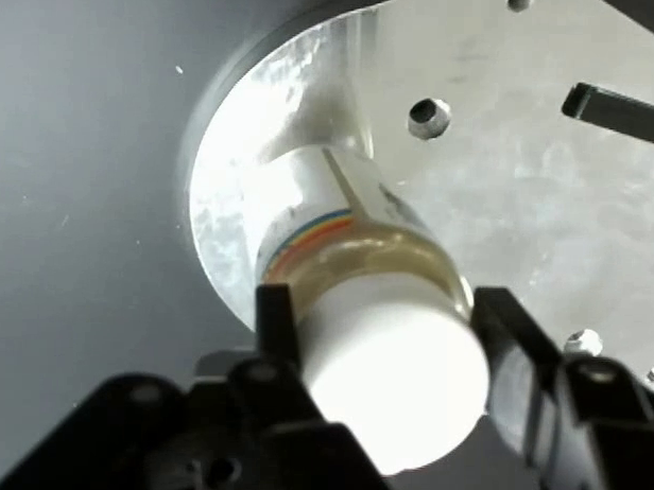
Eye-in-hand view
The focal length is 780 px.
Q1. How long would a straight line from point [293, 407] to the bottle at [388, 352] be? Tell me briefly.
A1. The segment joining point [293, 407] and the bottle at [388, 352] has a length of 1.6 inches.

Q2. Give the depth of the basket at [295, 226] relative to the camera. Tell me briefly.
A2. This photo doesn't show any basket.

